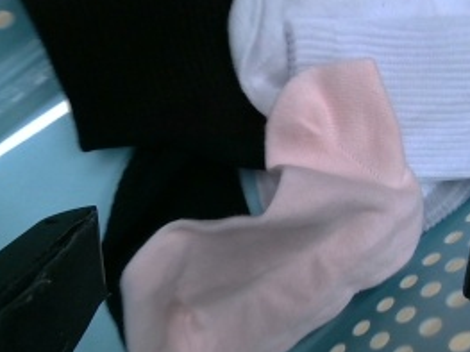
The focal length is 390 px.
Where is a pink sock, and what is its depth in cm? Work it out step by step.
Location: (272, 256)
Edge pixels: (125, 336), (399, 135)
Size in the image = √((399 − 125)² + (336 − 135)²) = 340 px
Physical size ≈ 13.0 cm
Distance from the camera = focal length × physical size / size in the image = 390 × 13.0 / 340 = 14.9 cm
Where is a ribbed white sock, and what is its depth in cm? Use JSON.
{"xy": [444, 79], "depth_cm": 16.4}
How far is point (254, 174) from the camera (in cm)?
18.2
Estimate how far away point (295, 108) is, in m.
0.14
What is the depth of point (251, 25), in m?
0.15
